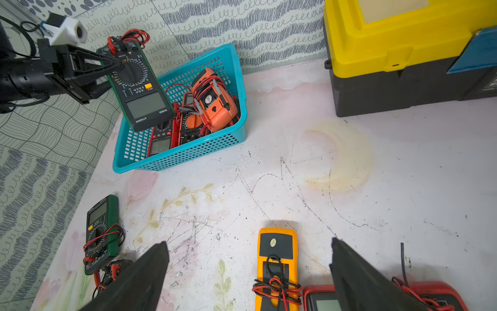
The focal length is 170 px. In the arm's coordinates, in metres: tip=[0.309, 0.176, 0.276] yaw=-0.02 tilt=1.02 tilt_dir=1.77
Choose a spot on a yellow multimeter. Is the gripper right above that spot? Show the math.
Yellow multimeter: pixel (278, 243)
Spot straight below the gripper: (292, 256)
Error right in the image ≈ -0.021 m
Error up in the image ≈ 0.019 m
Image right, in the arm's axes = (cos(yaw), sin(yaw)) = (cos(-0.02), sin(-0.02)) = (1.000, -0.020)
Image up, in the arm's axes = (-sin(yaw), cos(yaw)) = (0.020, 1.000)
Move = error right × image right + error up × image up = -0.021 × (1.000, -0.020) + 0.019 × (0.020, 1.000) = (-0.021, 0.019) m
Goal = tip + move = (0.309, 0.176) + (-0.021, 0.019) = (0.288, 0.195) m
Distance to move = √((-0.021)² + 0.019²) = 0.028 m
Lined up (within 0.02 m)? 0.028 ≥ 0.02, so no
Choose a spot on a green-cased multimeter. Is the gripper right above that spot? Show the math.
Green-cased multimeter: pixel (147, 108)
Spot straight below the gripper: (292, 256)
Error right in the image ≈ -0.237 m
Error up in the image ≈ 0.235 m
Image right, in the arm's axes = (cos(yaw), sin(yaw)) = (cos(-0.02), sin(-0.02)) = (1.000, -0.020)
Image up, in the arm's axes = (-sin(yaw), cos(yaw)) = (0.020, 1.000)
Move = error right × image right + error up × image up = -0.237 × (1.000, -0.020) + 0.235 × (0.020, 1.000) = (-0.232, 0.240) m
Goal = tip + move = (0.309, 0.176) + (-0.232, 0.240) = (0.077, 0.416) m
Distance to move = √((-0.232)² + 0.240²) = 0.334 m
Lined up (within 0.02 m)? 0.334 ≥ 0.02, so no
